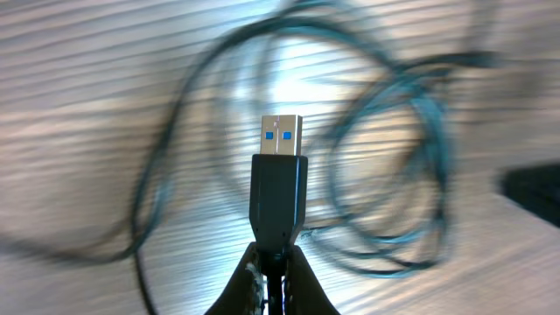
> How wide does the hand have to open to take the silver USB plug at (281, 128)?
I'd estimate 0.5 in.
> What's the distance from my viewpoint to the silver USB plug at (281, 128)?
Roughly 3.8 in.
